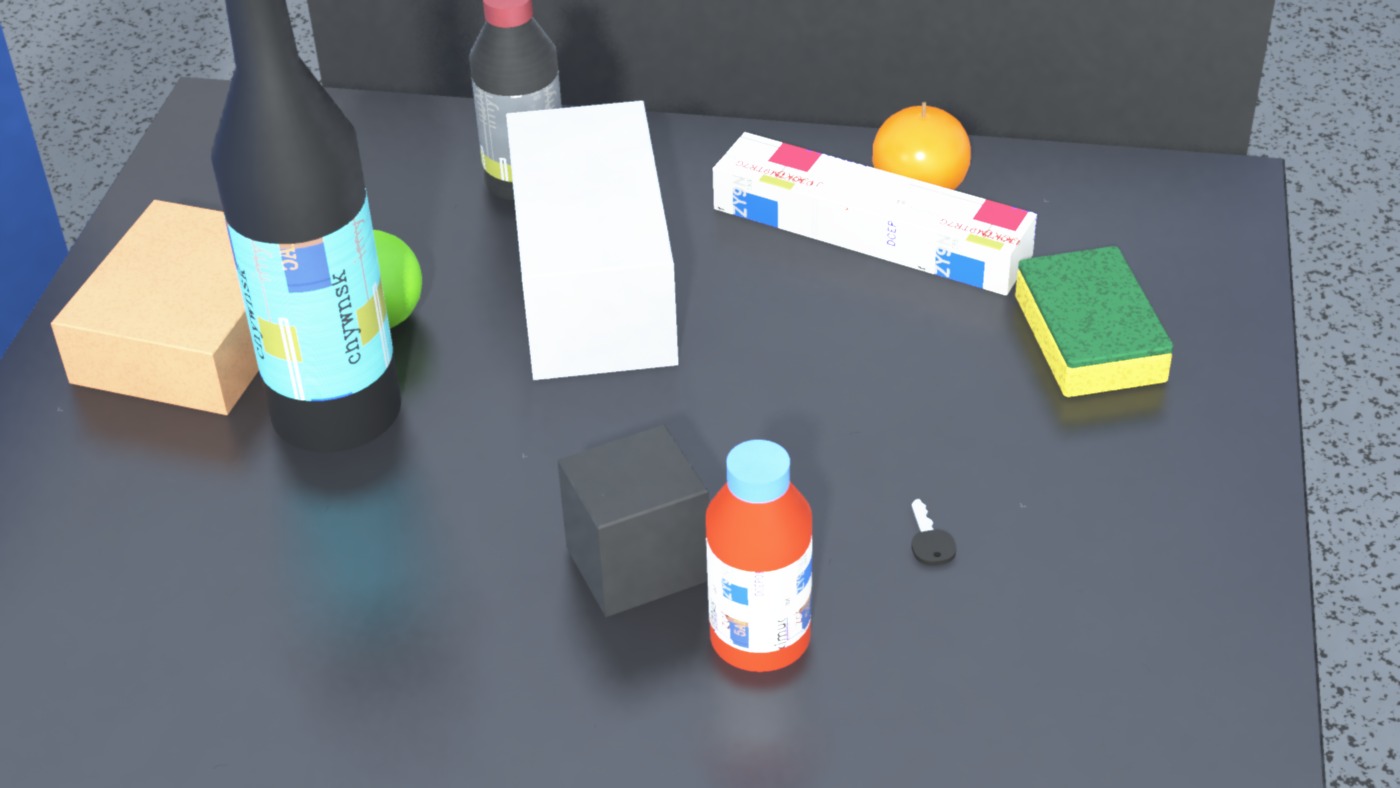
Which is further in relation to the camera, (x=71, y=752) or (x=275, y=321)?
(x=275, y=321)

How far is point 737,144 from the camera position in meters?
1.328

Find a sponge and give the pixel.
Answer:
[1093, 321]

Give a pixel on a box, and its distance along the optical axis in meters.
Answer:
(163, 315), 1.193 meters

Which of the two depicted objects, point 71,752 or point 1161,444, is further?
point 1161,444

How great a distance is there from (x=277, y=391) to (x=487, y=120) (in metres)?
0.256

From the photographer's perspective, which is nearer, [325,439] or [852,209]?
[325,439]

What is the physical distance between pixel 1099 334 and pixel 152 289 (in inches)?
21.81

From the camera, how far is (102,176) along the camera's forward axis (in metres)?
2.409

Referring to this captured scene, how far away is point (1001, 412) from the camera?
1.182 m

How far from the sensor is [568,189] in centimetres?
122.2

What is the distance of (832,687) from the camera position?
103.5cm

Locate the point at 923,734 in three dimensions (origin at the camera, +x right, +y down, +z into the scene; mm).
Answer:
(110, 167, 1011)

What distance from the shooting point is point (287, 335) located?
1.116 meters

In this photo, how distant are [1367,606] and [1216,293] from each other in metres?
0.715

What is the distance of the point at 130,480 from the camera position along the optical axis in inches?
45.70

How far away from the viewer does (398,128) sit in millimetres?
1412

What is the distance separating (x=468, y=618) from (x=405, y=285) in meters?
0.239

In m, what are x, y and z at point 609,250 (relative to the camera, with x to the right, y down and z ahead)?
(-0.052, -0.082, 1.178)
